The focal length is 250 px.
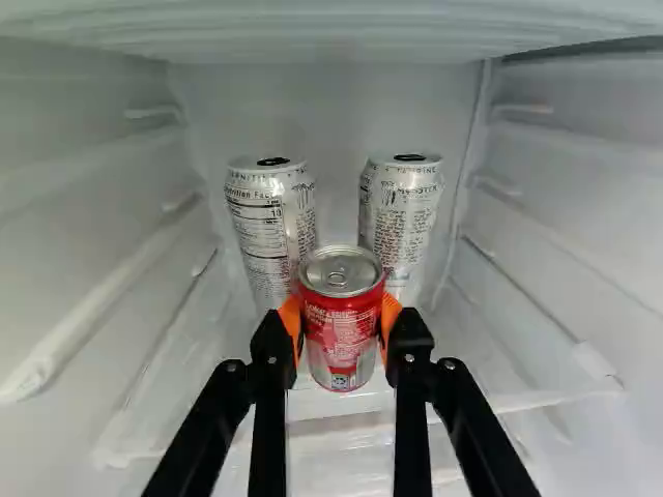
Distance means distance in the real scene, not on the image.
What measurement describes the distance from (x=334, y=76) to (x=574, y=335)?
36.5cm

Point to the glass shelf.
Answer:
(346,405)

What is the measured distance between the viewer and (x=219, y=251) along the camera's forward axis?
1.203ft

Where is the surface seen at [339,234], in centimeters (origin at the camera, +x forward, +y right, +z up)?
(38.4, -0.3, 3.7)

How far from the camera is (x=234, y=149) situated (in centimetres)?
31.2

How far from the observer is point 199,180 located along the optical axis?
12.50 inches

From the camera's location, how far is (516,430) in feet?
0.96

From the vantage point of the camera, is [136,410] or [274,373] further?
[136,410]

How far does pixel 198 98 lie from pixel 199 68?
0.097ft

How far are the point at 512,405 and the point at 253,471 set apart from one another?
0.622 ft

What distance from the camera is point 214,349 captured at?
13.19 inches

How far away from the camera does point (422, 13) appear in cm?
10.3

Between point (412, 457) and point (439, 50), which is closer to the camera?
point (412, 457)

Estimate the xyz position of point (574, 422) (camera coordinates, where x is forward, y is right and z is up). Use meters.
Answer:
(0.227, 0.221, -0.156)

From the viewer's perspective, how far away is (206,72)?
270 millimetres

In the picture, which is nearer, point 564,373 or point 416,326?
point 416,326

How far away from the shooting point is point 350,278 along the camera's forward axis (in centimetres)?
15.0

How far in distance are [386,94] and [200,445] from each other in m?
0.35
